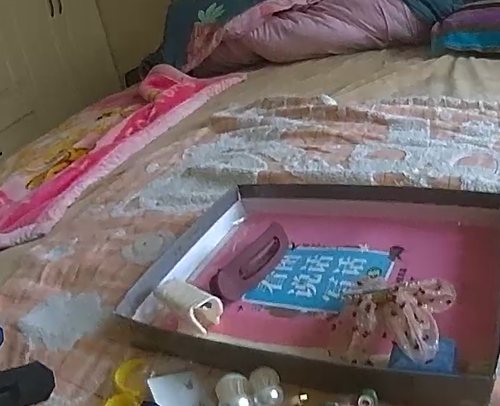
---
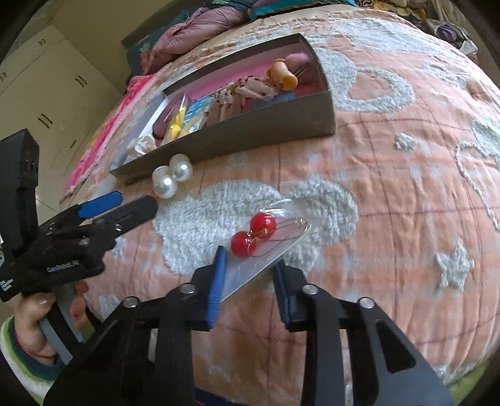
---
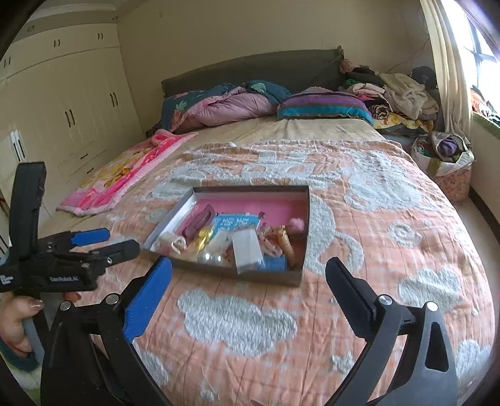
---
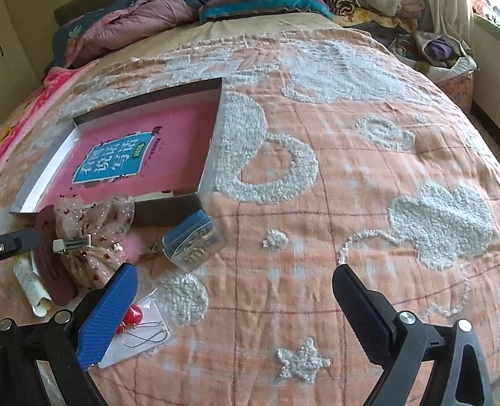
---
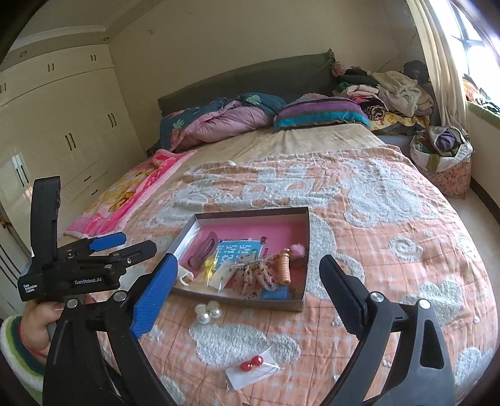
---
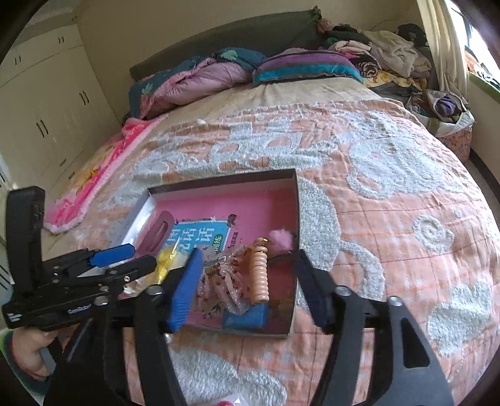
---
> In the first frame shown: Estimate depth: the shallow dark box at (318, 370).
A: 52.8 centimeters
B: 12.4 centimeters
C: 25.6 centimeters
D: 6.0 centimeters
C: 25.6 centimeters
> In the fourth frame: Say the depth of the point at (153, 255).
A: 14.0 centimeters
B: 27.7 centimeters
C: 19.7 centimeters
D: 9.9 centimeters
C: 19.7 centimeters
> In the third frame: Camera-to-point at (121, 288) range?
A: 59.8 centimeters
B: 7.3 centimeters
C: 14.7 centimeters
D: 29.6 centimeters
D: 29.6 centimeters
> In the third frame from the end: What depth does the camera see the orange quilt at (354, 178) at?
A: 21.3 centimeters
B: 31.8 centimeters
A: 21.3 centimeters
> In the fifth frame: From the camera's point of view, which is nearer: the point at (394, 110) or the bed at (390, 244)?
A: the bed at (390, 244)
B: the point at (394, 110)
A: the bed at (390, 244)
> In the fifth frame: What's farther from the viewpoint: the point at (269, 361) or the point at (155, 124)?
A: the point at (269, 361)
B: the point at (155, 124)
B: the point at (155, 124)
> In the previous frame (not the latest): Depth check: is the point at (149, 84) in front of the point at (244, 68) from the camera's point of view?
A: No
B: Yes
A: No
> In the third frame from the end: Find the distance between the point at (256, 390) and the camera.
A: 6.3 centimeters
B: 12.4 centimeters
B: 12.4 centimeters
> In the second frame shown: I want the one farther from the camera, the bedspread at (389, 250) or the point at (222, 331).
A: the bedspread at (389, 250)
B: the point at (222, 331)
B: the point at (222, 331)
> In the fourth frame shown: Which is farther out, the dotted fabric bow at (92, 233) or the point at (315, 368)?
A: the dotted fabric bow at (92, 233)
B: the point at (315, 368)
A: the dotted fabric bow at (92, 233)
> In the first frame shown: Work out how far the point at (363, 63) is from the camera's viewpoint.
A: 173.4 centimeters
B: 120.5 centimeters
B: 120.5 centimeters
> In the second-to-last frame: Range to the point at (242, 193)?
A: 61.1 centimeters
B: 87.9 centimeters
A: 61.1 centimeters
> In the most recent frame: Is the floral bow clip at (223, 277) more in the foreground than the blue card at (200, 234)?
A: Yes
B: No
A: Yes
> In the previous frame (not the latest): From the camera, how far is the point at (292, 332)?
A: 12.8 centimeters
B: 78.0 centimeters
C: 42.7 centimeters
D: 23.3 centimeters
D: 23.3 centimeters
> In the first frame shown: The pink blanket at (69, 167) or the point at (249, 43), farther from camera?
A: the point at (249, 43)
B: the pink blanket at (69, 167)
A: the point at (249, 43)
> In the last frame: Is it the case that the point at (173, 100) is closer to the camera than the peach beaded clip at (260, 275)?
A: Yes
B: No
B: No
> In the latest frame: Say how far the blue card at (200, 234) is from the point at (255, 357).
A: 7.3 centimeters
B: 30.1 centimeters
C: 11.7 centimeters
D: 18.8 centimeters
D: 18.8 centimeters
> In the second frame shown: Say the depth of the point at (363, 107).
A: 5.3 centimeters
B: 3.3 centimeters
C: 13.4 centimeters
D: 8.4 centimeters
C: 13.4 centimeters
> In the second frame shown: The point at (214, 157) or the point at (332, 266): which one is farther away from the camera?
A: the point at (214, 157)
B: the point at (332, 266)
A: the point at (214, 157)
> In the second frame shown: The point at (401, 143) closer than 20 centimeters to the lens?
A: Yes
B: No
A: Yes
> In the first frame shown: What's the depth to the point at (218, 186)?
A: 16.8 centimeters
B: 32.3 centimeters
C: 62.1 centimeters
C: 62.1 centimeters
